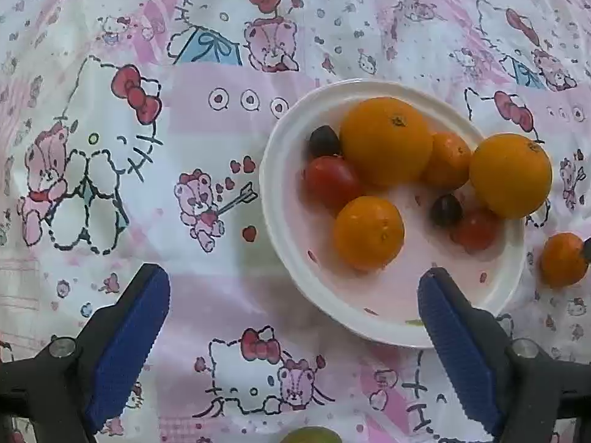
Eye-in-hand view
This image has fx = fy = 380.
Edge to edge, the small orange at (370, 233) spans 4 cm.
The small orange at (370, 233) lies at roughly 21 cm from the camera.
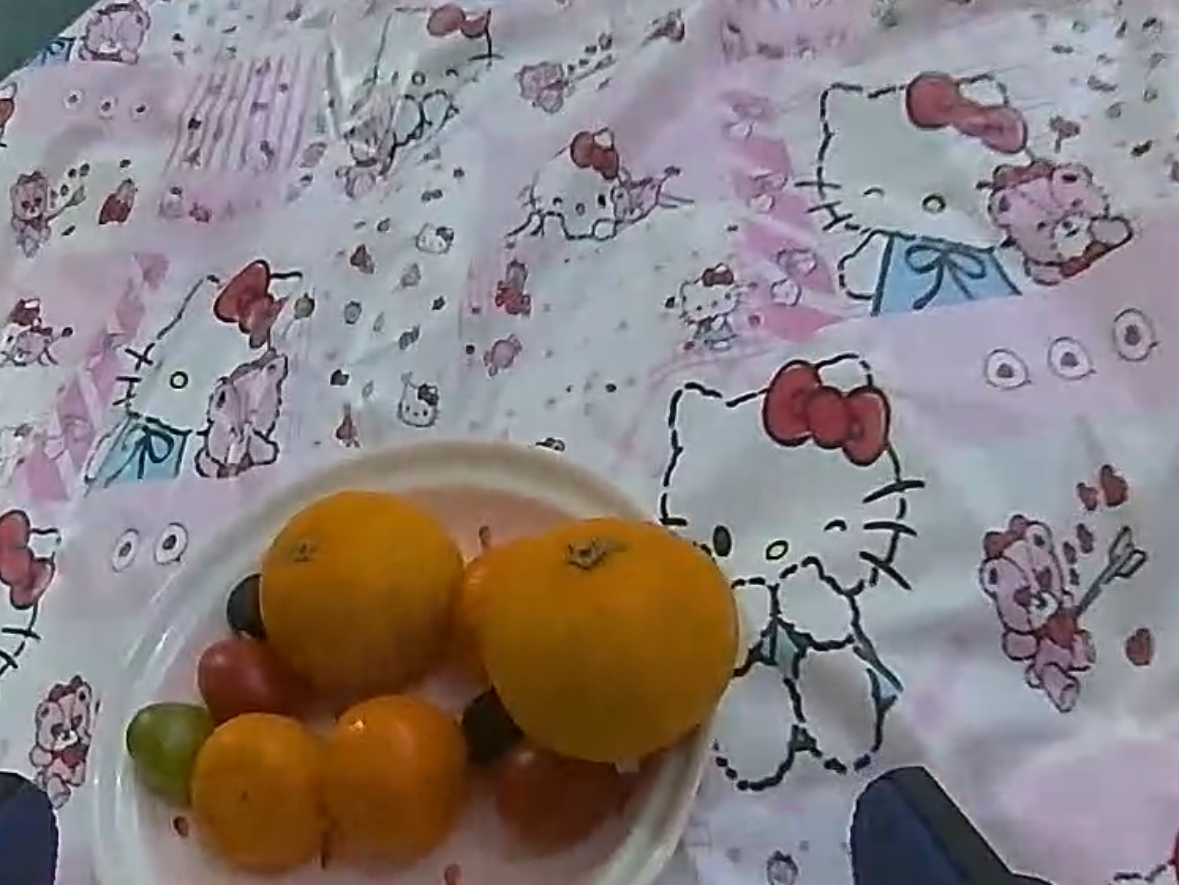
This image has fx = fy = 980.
Edge to edge, the largest orange at (610, 625) spans 6 cm.
The largest orange at (610, 625) lies at roughly 21 cm from the camera.
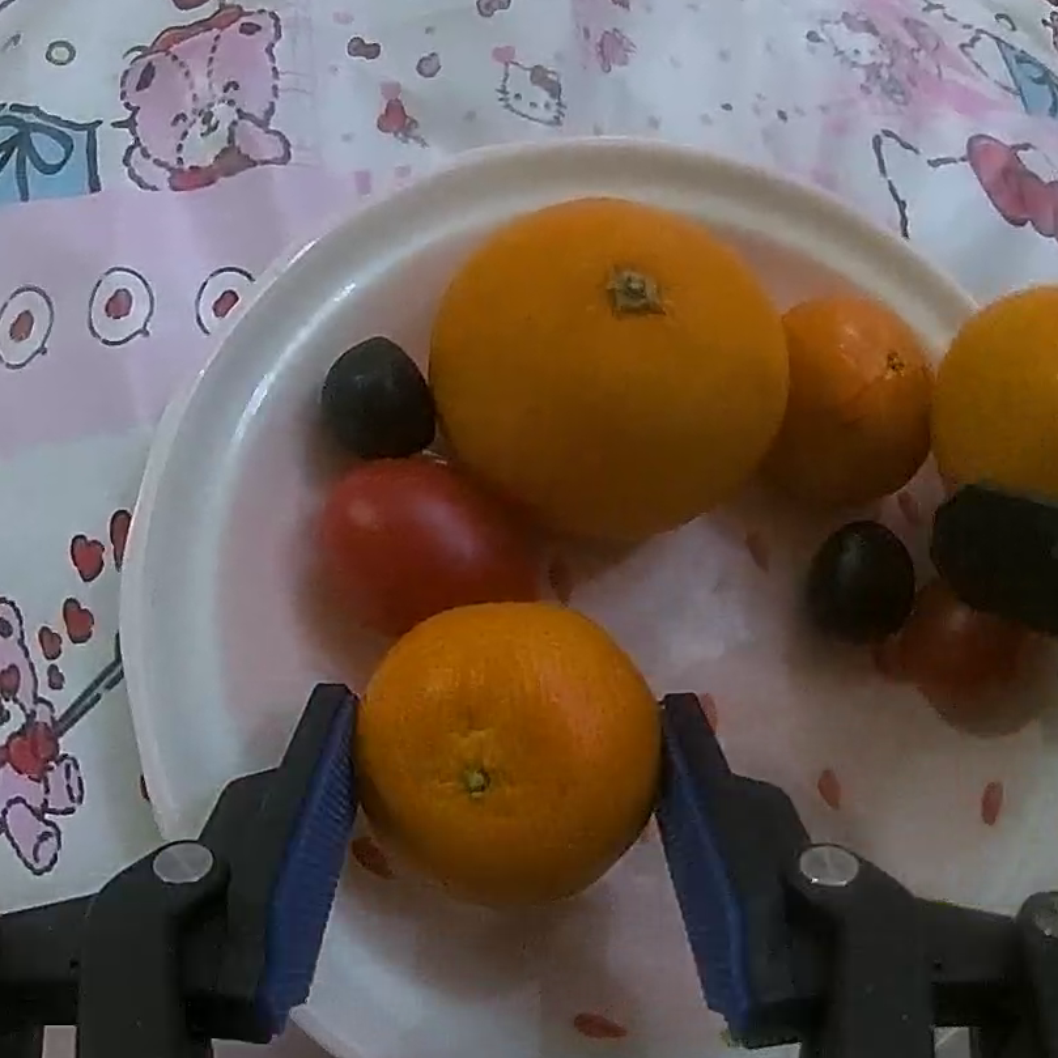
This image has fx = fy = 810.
The pink cartoon-print cloth lies at roughly 17 cm from the camera.
